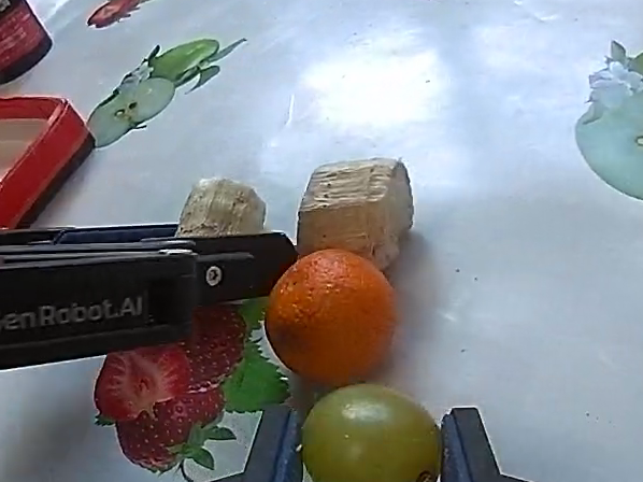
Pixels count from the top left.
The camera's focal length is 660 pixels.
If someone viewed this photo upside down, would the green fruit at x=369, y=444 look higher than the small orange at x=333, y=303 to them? Yes.
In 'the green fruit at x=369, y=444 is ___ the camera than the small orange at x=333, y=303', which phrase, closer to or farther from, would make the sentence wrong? Farther from.
